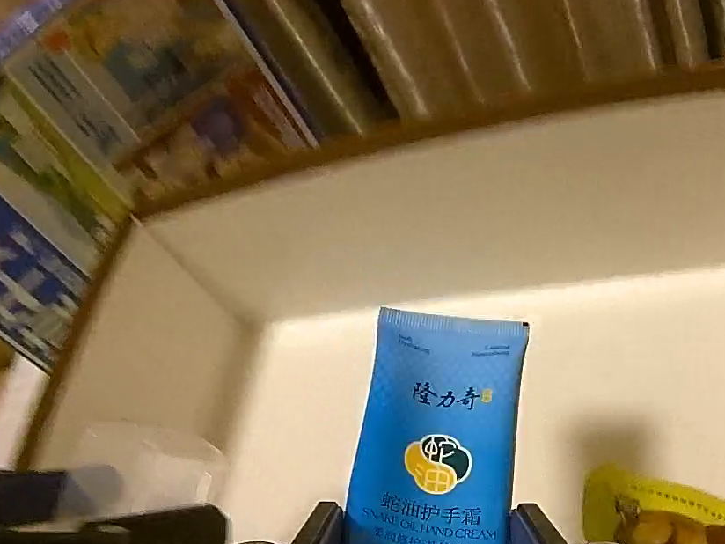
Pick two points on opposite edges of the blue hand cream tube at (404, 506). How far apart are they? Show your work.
Physical size: about 3.2 cm
Edge pixels: (347, 501), (508, 516)
Size in the image = sqrt((508 - 347)^2 + (516 - 501)^2) = 162 px
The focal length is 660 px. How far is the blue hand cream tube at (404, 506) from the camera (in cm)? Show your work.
Depth = focal length * physical size / size in the image = 660 * 3.2 / 162 = 13.0 cm
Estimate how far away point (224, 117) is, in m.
0.37
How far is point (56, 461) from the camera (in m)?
0.27
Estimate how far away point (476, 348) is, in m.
0.14
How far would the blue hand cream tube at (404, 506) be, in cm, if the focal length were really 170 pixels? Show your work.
Depth = focal length * physical size / size in the image = 170 * 3.2 / 162 = 3.4 cm
